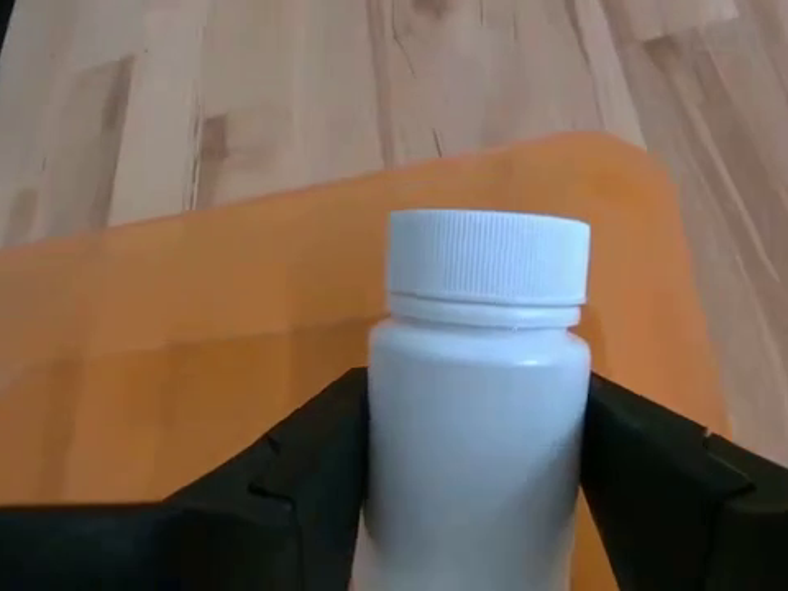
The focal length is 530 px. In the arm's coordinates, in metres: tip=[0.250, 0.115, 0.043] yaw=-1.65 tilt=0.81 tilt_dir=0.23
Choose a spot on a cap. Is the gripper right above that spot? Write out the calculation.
Cap: at (486, 253)
Going straight down, the gripper lands at: (479, 385)
Error right in the image ≈ 0.009 m
Error up in the image ≈ 0.012 m
Image right, in the arm's axes = (cos(yaw), sin(yaw)) = (cos(-1.65), sin(-1.65)) = (-0.079, -0.997)
Image up, in the arm's axes = (-sin(yaw), cos(yaw)) = (0.997, -0.079)
Move = error right × image right + error up × image up = 0.009 × (-0.079, -0.997) + 0.012 × (0.997, -0.079) = (0.011, -0.010) m
Goal = tip + move = (0.250, 0.115) + (0.011, -0.010) = (0.261, 0.105) m
Length of the move = √(0.011² + (-0.010)²) = 0.015 m
Lined up (within 0.02 m)? 0.015 < 0.02, so yes
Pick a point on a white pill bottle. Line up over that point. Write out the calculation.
White pill bottle: at (478, 430)
Going straight down, the gripper lands at: (479, 385)
Error right in the image ≈ 0.005 m
Error up in the image ≈ -0.013 m
Image right, in the arm's axes = (cos(yaw), sin(yaw)) = (cos(-1.65), sin(-1.65)) = (-0.079, -0.997)
Image up, in the arm's axes = (-sin(yaw), cos(yaw)) = (0.997, -0.079)
Move = error right × image right + error up × image up = 0.005 × (-0.079, -0.997) + (-0.013) × (0.997, -0.079) = (-0.013, -0.004) m
Goal = tip + move = (0.250, 0.115) + (-0.013, -0.004) = (0.237, 0.111) m
Length of the move = √((-0.013)² + (-0.004)²) = 0.014 m
Lined up already (within 0.02 m)? 0.014 < 0.02, so yes
